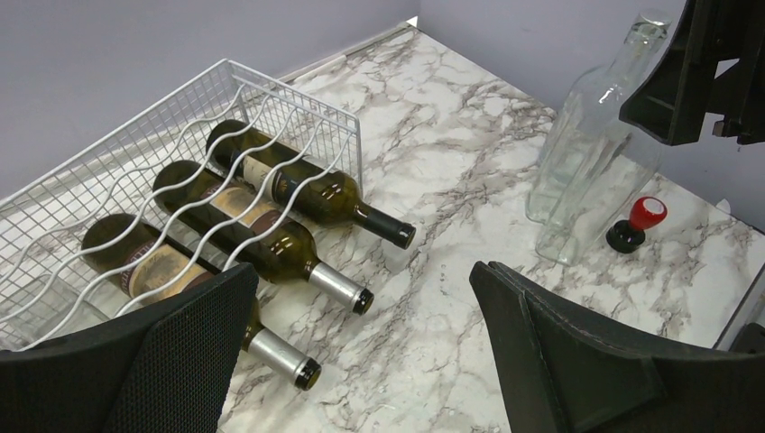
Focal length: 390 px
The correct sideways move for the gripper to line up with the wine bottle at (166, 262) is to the left.
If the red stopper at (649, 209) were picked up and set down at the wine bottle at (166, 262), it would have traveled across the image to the left.
